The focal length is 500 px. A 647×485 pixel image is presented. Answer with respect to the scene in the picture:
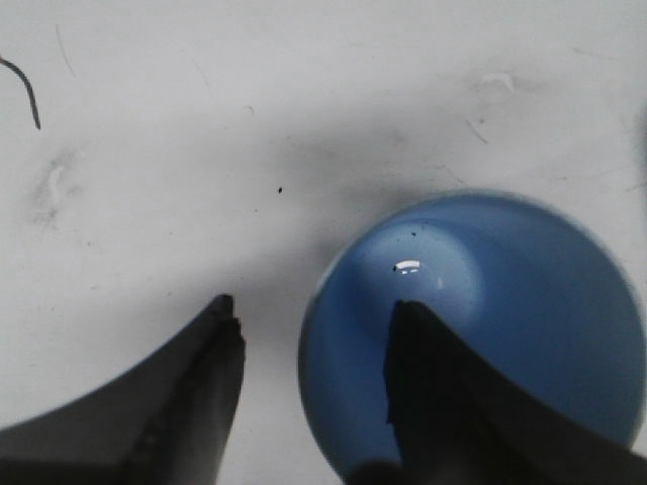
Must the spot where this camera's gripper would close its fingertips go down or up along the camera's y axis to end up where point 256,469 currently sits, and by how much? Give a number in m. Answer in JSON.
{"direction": "down", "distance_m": 0.061}

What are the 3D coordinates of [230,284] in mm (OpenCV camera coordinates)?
(-35, 24, 189)

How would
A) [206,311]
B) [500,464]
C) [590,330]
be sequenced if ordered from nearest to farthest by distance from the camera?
[500,464] → [206,311] → [590,330]

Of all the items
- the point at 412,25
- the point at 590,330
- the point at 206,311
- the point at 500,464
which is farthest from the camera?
the point at 412,25

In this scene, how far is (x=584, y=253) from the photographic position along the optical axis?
143mm

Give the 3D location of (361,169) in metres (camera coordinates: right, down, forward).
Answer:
(0.014, -0.020, 0.187)

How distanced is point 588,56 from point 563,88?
0.048 ft

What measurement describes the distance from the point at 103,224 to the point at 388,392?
12.8cm

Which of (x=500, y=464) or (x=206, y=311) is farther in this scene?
(x=206, y=311)

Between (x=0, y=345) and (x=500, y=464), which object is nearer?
(x=500, y=464)

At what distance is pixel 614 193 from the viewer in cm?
18.7

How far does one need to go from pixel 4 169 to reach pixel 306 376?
0.14m

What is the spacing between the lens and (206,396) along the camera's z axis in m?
0.08

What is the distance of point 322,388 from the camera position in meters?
0.13

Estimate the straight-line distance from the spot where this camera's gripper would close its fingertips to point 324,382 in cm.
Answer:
2.1

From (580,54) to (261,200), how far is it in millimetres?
130

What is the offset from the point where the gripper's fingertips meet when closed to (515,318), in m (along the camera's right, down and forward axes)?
(0.060, -0.003, 0.040)

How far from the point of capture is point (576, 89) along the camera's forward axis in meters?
0.19

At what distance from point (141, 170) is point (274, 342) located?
8.2 cm

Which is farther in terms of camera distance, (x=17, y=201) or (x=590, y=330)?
(x=17, y=201)

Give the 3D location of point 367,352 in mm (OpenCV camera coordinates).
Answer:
(14, 43, 163)

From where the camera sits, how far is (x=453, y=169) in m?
0.19

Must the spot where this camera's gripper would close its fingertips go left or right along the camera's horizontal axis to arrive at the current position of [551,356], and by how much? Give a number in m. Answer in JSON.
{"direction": "right", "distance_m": 0.062}

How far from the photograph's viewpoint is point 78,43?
18.5 cm

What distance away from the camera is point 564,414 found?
124 mm

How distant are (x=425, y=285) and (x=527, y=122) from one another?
2.80 inches

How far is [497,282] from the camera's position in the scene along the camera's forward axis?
16.8 centimetres
